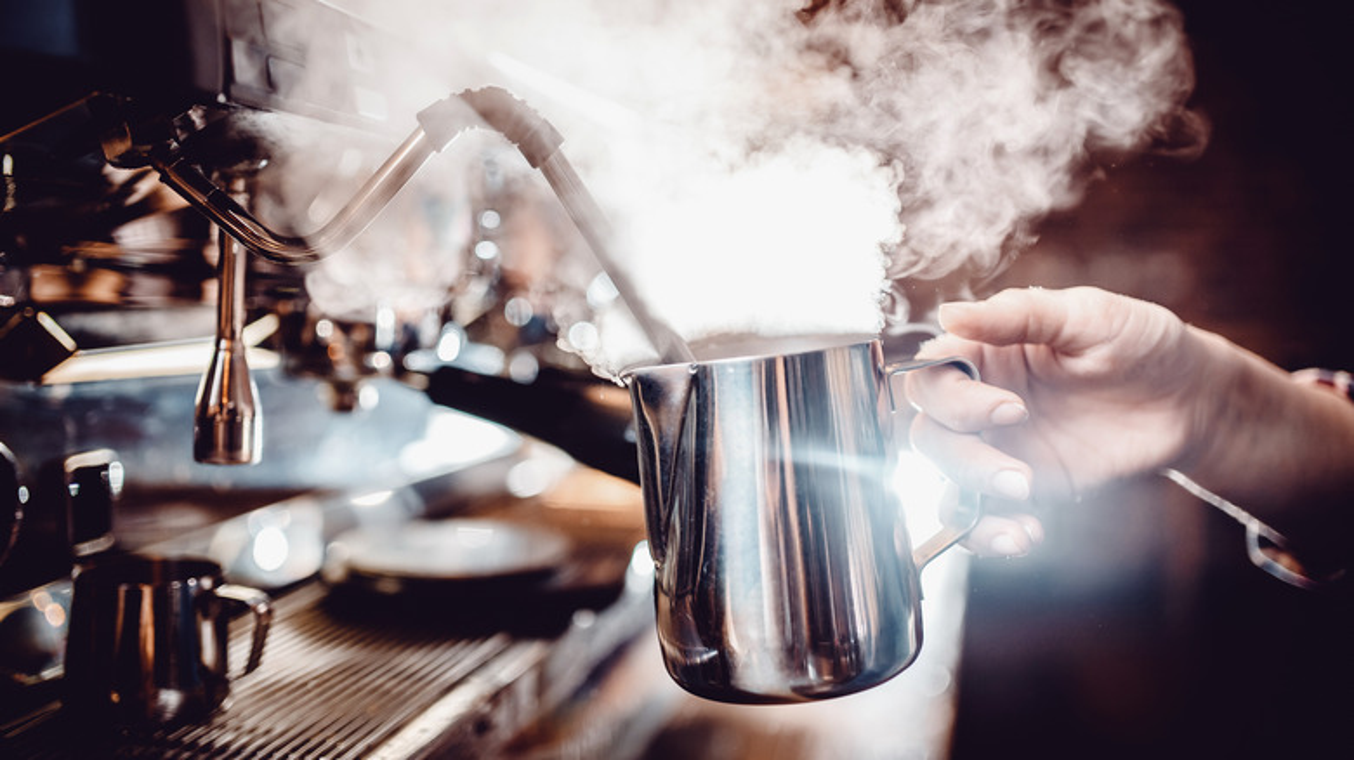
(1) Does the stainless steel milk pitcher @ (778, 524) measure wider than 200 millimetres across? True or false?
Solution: False.
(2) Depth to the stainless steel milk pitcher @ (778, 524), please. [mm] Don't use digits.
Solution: Two hundred fifty-two millimetres.
